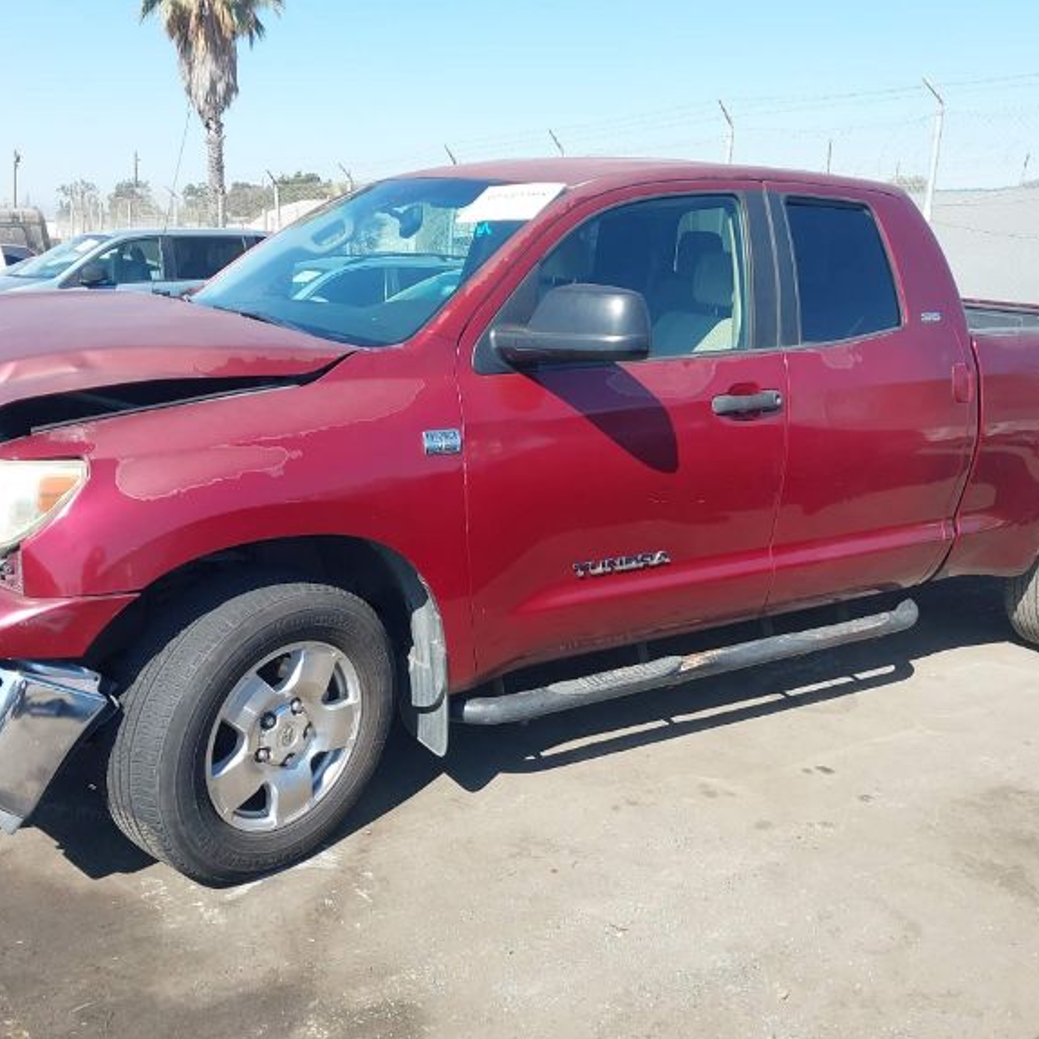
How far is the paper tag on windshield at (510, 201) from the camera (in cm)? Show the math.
Endpoints: (455, 220), (565, 188)
True span ≈ 35.4 cm
Apparent span = √((565 - 455)² + (220 - 188)²) = 115 px
Focal length ≈ 1280 px
Depth = focal length × true span / apparent span = 1280 × 35.4 / 115 = 394.0 cm
